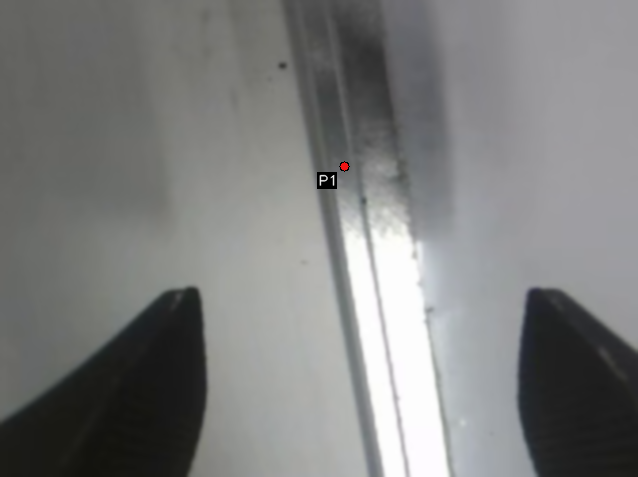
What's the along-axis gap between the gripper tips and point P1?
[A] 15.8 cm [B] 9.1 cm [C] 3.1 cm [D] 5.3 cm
[D]
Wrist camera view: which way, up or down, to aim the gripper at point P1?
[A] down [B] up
[B]
